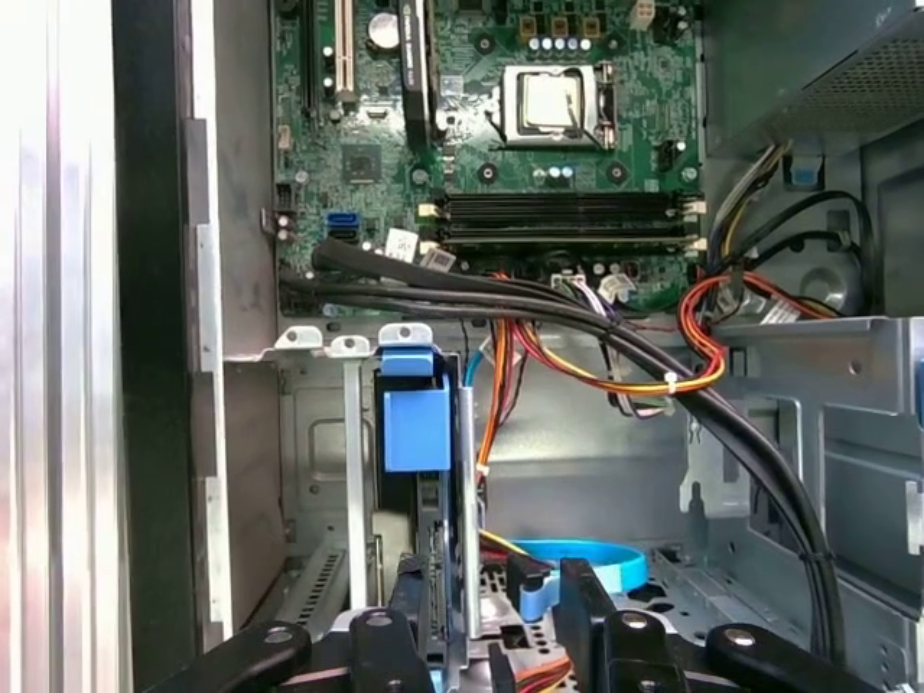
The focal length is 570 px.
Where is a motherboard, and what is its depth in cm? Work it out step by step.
Location: (514, 136)
Edges: (276, 154), (699, 154)
Size in pixels = 699 - 276 = 423 px
True size: about 24.4 cm
Depth = focal length * true size / size in pixels = 570 * 24.4 / 423 = 32.9 cm
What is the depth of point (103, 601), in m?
0.334
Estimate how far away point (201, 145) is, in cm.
17.0
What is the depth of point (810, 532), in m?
0.217
